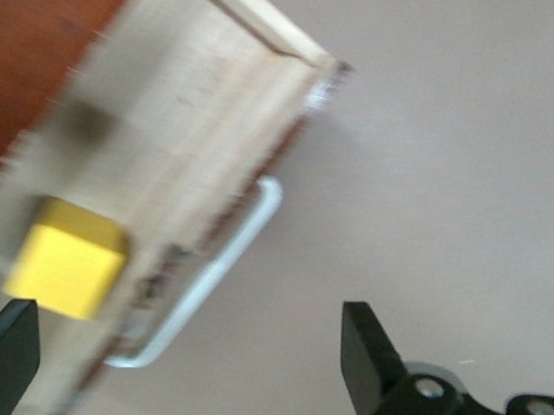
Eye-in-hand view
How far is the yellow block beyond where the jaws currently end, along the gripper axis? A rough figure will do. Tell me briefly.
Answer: Roughly 14 cm ahead of the tips.
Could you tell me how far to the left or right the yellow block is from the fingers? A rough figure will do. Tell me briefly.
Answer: It comes to 8 cm to the left.
